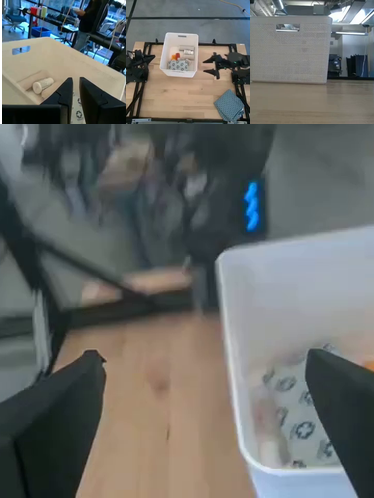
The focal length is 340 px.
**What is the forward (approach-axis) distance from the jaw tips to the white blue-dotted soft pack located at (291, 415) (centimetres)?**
around 29.2 cm

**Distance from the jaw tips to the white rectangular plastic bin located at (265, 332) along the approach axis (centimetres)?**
around 35.9 cm

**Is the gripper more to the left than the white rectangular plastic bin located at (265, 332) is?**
yes

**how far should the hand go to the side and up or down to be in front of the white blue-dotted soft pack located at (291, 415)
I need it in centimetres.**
right by 14.3 cm and down by 24.5 cm

